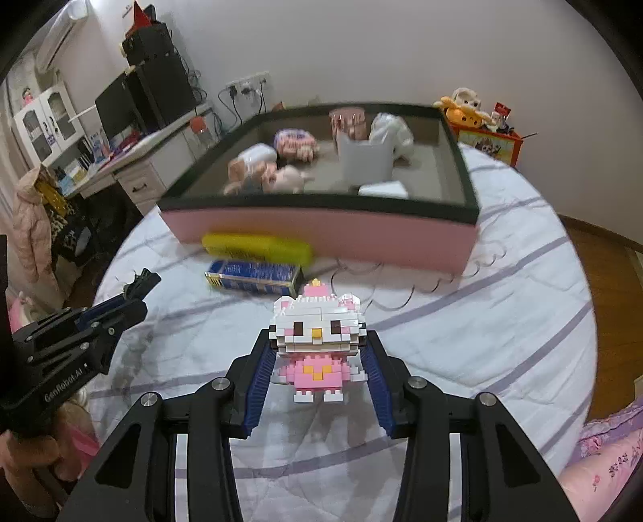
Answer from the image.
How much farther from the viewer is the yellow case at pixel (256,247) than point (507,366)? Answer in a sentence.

It's 7.7cm deeper.

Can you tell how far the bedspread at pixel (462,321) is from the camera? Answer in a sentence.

Its depth is about 13.9cm.

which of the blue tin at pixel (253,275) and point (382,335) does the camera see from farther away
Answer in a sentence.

The farther one is the blue tin at pixel (253,275).

